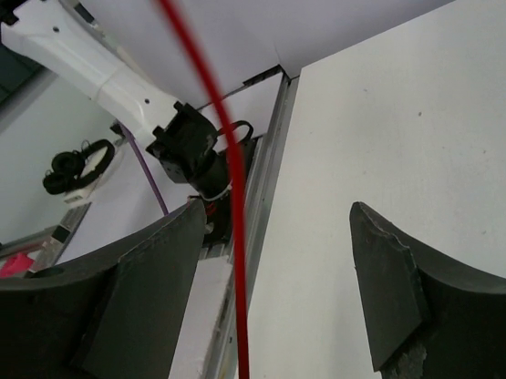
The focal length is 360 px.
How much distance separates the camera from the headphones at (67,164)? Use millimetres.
About 909 millimetres

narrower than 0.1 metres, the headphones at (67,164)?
No

